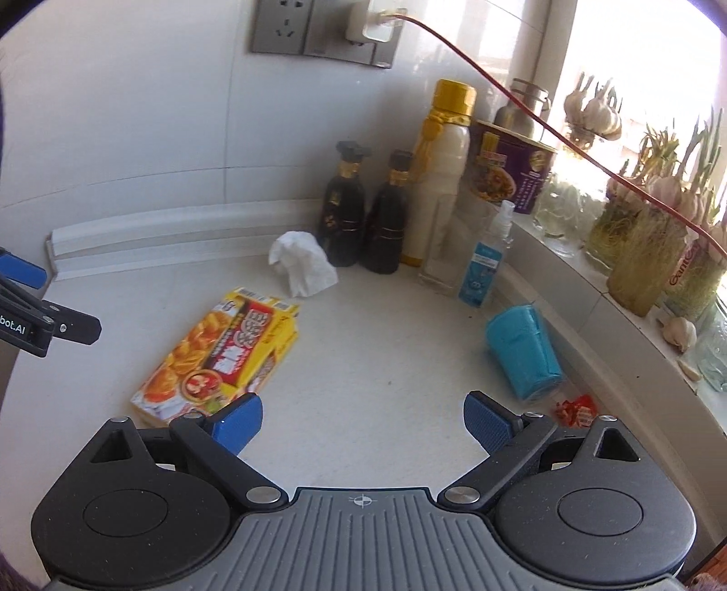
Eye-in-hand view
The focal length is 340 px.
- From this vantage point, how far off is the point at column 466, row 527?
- From the viewpoint of this photo, the point at column 466, row 527 is 4.8 cm away.
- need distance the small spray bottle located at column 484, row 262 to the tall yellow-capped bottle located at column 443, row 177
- The small spray bottle located at column 484, row 262 and the tall yellow-capped bottle located at column 443, row 177 sit about 11.5 cm from each other.
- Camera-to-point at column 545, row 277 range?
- The distance between the lens and the point at column 545, row 277 is 34.6 cm.
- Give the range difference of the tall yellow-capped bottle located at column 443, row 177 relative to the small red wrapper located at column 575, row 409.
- Measured from the camera, the tall yellow-capped bottle located at column 443, row 177 sits behind the small red wrapper located at column 575, row 409 by 10.2 cm.
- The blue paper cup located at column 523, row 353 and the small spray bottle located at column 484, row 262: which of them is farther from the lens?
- Of the pair the blue paper cup located at column 523, row 353 and the small spray bottle located at column 484, row 262, the one farther out is the small spray bottle.
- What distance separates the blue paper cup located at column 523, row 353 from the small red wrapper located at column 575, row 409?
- From the blue paper cup located at column 523, row 353 to the small red wrapper located at column 575, row 409 it is 8.3 cm.
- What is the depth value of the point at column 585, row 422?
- In this image, the depth of the point at column 585, row 422 is roughly 27.4 cm.
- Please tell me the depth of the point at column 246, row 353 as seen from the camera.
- Measured from the camera, the point at column 246, row 353 is 26.2 cm away.
